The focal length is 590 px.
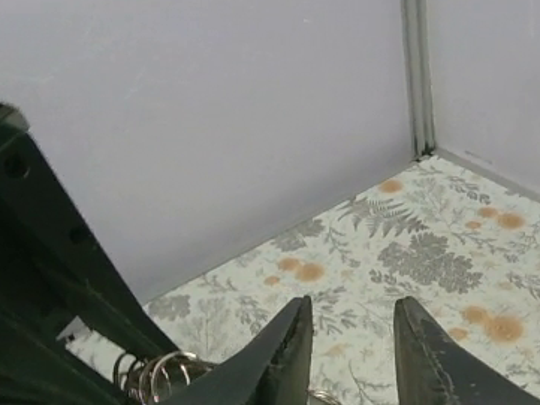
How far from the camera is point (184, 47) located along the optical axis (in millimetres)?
811

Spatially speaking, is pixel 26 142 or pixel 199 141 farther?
pixel 199 141

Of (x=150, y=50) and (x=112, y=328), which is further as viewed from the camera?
(x=150, y=50)

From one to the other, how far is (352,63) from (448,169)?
0.239 metres

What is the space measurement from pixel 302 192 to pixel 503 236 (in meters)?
0.347

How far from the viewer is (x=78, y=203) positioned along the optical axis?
0.825m

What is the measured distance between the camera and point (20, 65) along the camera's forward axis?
73.0cm

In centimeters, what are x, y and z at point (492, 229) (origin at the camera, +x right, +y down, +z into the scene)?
(32.3, 3.9, 81.5)

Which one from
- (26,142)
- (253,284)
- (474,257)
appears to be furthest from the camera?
(253,284)

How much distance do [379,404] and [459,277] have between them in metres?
0.226

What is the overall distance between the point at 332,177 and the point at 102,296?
32.41 inches

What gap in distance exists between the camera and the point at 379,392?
62.4 cm

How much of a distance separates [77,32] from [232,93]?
0.219 metres

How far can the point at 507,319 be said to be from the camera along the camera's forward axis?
668 millimetres

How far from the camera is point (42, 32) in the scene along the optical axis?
728 mm

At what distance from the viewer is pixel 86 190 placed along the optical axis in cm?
82.3

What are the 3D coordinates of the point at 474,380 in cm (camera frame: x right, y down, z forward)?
(3.1, 2.8, 8.6)

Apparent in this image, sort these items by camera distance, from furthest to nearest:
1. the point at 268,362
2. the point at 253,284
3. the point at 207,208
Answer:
the point at 207,208 → the point at 253,284 → the point at 268,362

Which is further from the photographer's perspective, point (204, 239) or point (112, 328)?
point (204, 239)

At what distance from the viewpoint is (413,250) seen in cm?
81.4

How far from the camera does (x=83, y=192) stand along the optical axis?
0.822 metres

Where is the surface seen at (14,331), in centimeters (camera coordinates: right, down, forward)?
(-8.1, 4.2, 19.8)

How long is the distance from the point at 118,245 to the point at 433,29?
59.7 centimetres
